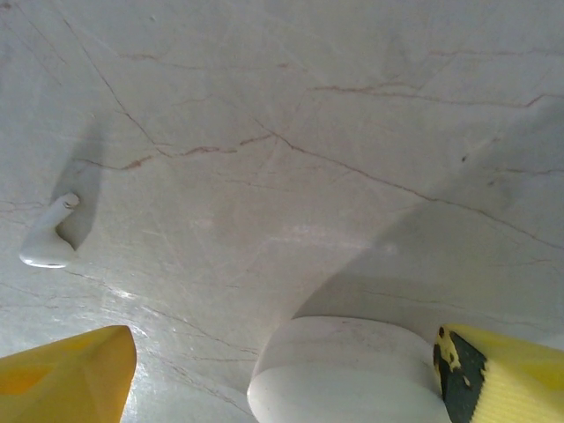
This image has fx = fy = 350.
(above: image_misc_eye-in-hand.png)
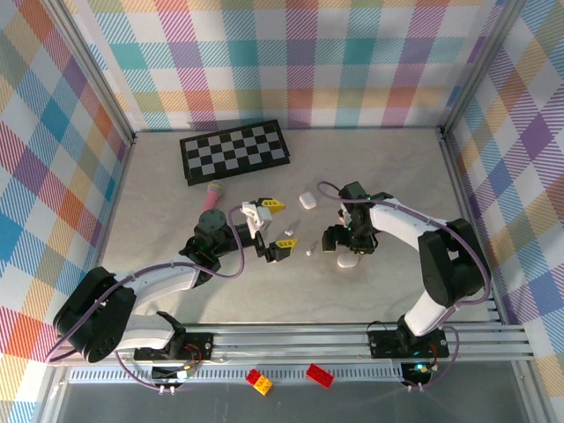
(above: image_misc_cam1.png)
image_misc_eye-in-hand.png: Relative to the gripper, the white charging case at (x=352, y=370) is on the right.
